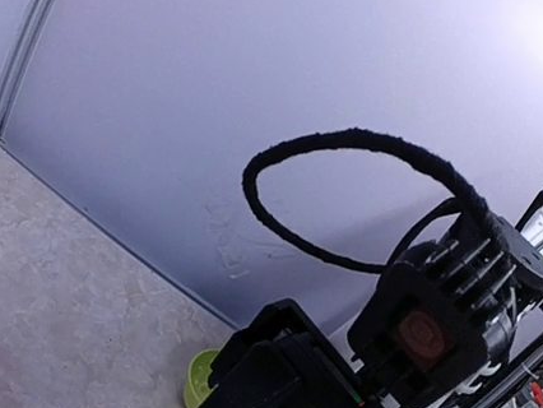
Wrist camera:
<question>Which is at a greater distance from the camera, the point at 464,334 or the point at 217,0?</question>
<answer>the point at 217,0</answer>
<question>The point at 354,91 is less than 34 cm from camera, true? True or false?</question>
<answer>false</answer>
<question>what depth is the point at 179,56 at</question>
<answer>~65.2 cm</answer>
